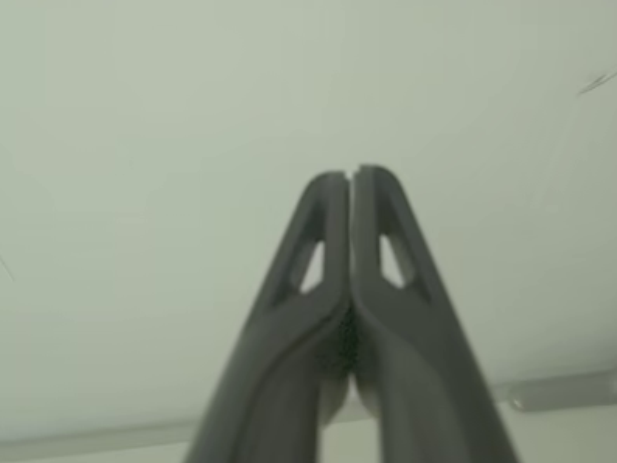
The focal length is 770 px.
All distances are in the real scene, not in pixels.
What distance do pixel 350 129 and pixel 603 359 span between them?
0.53m

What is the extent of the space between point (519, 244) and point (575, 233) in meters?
0.06

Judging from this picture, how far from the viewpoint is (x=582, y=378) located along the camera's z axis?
1039 millimetres

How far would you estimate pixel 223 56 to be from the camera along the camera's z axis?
0.70 meters

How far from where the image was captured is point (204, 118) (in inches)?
29.10

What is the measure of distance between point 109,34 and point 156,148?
128mm

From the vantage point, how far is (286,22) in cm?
67.9

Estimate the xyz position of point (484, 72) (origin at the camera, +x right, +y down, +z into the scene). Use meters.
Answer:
(0.169, -0.153, 0.731)

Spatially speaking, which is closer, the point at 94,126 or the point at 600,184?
the point at 94,126

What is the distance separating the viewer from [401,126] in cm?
76.5

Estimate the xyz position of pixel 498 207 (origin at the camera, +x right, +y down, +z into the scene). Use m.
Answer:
(0.209, -0.027, 0.848)

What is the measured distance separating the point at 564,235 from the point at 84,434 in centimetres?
65.7

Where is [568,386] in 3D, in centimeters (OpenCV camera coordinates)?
(34.2, 20.3, 103.1)

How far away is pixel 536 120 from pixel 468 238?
16.6cm

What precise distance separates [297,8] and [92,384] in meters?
0.56

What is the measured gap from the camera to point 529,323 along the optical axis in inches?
38.78

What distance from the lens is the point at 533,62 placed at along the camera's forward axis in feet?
2.39

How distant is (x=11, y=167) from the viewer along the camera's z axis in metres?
0.75

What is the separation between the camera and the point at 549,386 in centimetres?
103.6
